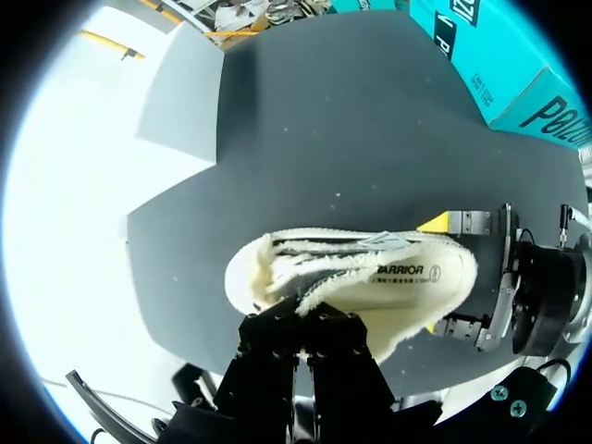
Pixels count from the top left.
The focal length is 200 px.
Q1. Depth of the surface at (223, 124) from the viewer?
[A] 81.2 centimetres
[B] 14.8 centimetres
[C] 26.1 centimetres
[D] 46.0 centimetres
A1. C

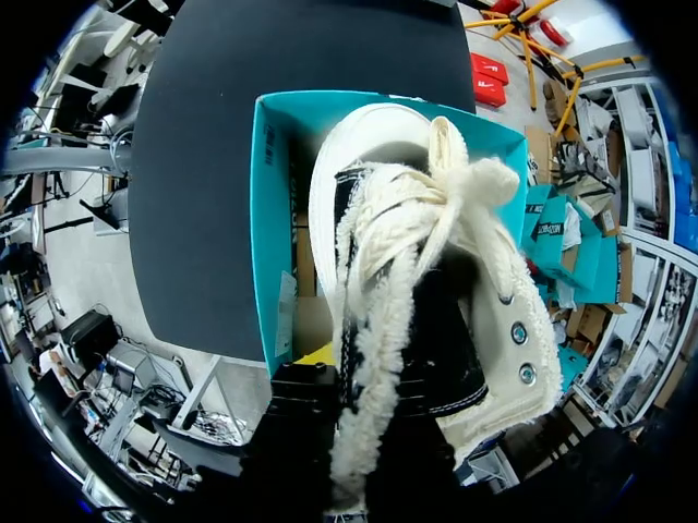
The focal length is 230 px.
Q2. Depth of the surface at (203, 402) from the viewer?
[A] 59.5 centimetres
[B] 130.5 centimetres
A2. B

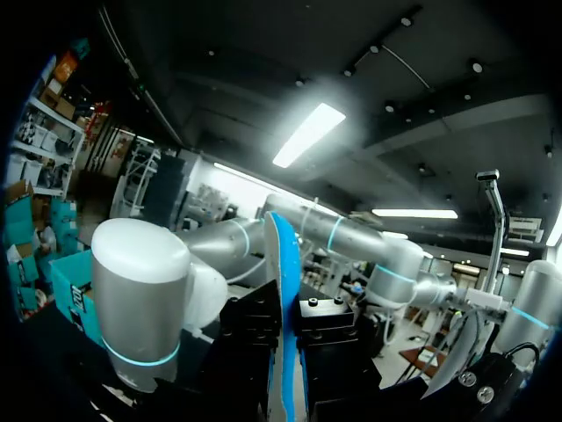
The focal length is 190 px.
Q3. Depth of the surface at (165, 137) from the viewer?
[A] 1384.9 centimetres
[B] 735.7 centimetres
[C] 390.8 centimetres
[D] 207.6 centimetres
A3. C

